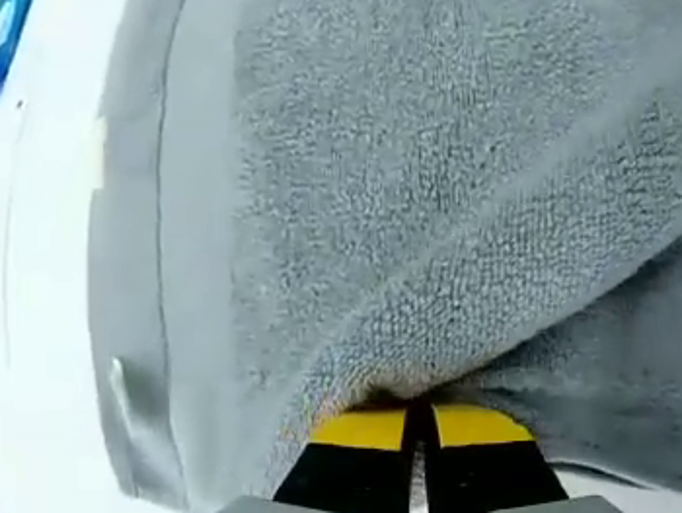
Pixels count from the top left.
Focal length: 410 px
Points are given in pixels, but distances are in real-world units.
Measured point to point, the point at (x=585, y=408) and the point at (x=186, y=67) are 20 cm apart.
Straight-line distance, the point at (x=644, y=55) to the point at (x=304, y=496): 14 cm.
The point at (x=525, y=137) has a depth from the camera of 10 cm.
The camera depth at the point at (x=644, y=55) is 9 cm.
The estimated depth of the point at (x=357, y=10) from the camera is 13 cm.
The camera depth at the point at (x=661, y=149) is 8 cm.
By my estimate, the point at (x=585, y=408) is 10 cm from the camera.
